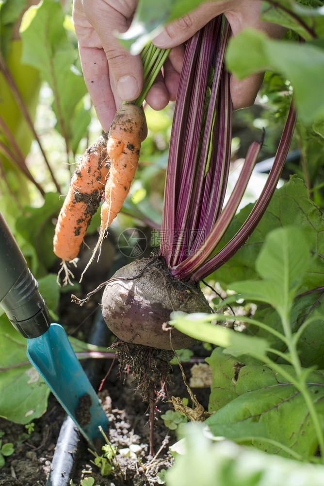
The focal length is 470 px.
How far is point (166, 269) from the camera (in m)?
0.347
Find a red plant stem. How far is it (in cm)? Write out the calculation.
Position in the image: (218, 162)
Edges: (185, 259), (227, 24)
Apparent size = √((227 - 185)² + (259 - 24)²) = 239 px
True size ≈ 18.6 cm
Distance from the camera = focal length × true size / apparent size = 470 × 18.6 / 239 = 36.6 cm
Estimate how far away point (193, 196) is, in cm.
37.1
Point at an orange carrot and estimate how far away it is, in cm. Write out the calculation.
Position in the image: (121, 163)
Edges: (80, 281), (134, 104)
Apparent size = √((134 - 80)² + (281 - 104)²) = 185 px
True size ≈ 14.5 cm
Distance from the camera = focal length × true size / apparent size = 470 × 14.5 / 185 = 36.8 cm
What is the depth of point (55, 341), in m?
0.365
